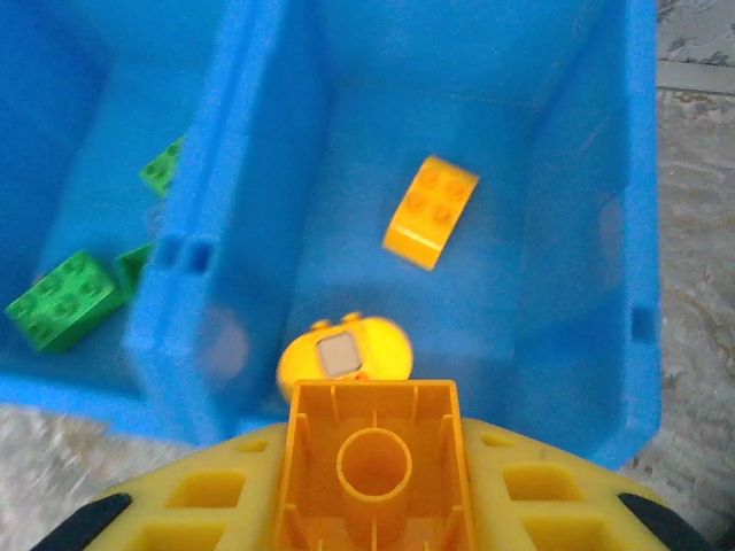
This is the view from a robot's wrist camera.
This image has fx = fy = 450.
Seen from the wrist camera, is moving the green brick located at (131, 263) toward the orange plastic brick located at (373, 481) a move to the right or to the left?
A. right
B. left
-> A
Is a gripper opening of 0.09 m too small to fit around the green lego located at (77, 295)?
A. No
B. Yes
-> A
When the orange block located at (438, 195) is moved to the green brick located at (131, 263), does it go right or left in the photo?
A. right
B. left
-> B
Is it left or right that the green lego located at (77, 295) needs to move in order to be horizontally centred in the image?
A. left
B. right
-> B
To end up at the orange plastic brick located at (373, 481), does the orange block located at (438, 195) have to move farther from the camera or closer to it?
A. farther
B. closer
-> B
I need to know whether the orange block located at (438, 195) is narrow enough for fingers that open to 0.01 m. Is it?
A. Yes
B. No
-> B
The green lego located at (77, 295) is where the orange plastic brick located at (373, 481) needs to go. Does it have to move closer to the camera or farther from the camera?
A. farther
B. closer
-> A
